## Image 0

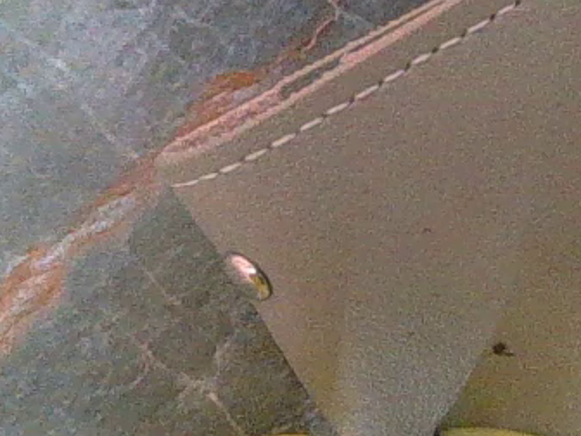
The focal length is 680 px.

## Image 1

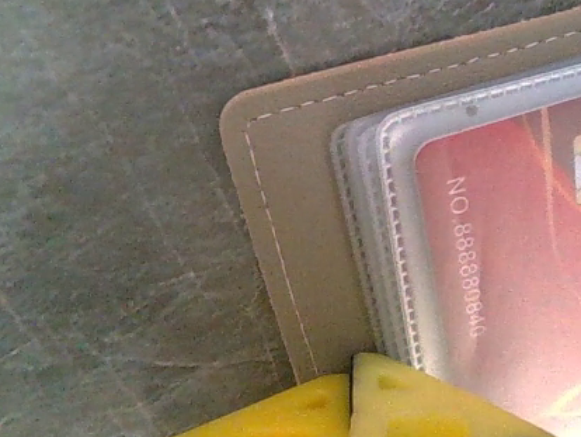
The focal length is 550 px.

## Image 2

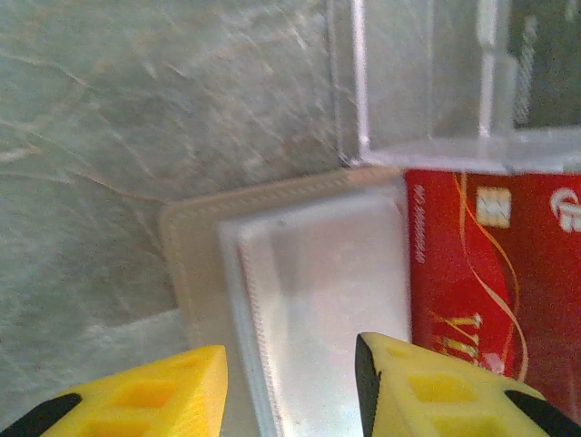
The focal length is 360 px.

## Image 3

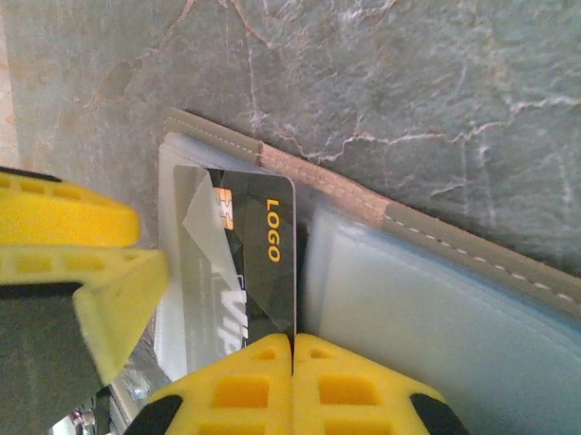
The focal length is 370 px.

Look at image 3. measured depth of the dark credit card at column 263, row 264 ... 0.092 metres
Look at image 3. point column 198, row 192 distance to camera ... 0.109 metres
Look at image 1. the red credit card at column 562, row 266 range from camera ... 0.080 metres
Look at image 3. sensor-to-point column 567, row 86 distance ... 0.052 metres
